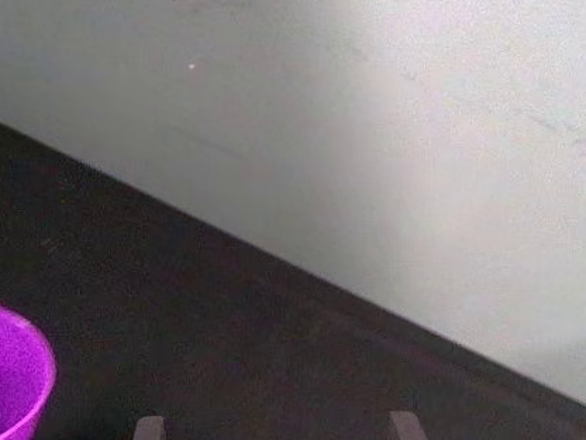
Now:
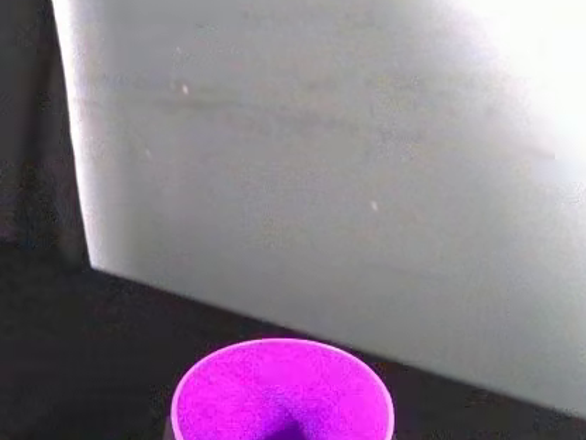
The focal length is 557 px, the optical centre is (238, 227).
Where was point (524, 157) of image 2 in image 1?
[338, 49]
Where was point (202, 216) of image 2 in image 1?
[5, 37]
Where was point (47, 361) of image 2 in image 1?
out of view
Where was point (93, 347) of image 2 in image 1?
out of view
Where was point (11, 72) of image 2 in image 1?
out of view
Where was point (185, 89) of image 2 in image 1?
out of view
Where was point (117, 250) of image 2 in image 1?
out of view
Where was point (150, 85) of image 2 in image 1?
out of view
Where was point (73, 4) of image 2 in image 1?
out of view
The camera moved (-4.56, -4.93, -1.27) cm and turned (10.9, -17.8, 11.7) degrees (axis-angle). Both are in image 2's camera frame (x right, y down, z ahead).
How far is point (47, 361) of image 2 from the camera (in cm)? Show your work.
Match in image 1: out of view, so can't triangulate
Depth: about 48.3 cm
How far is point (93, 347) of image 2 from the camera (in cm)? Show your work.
Match in image 1: out of view, so can't triangulate
Depth: about 50.4 cm
